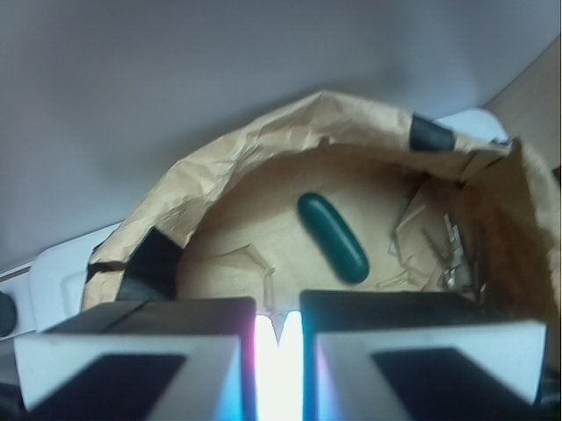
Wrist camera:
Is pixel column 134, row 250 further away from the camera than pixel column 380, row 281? no
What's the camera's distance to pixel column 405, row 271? 22.9 cm
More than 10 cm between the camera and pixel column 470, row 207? yes
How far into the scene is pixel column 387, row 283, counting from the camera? 22.6 cm
